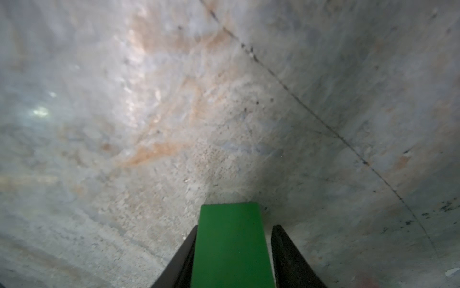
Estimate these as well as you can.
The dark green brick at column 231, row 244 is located 2.4 centimeters from the end effector's fingertips.
